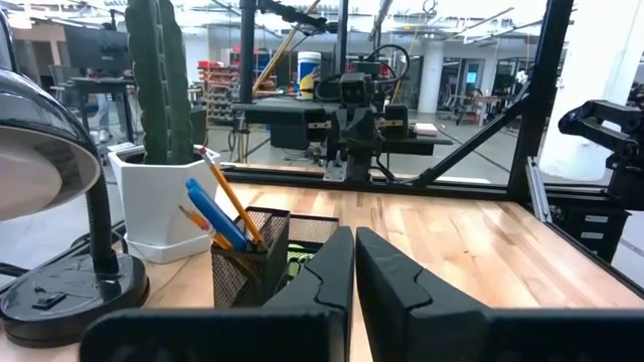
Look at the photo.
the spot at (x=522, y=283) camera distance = 47.7 centimetres
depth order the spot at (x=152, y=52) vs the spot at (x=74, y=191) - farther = the spot at (x=152, y=52)
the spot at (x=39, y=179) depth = 22.3 centimetres
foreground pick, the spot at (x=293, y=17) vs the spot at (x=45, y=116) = the spot at (x=45, y=116)
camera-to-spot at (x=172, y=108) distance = 46.2 centimetres
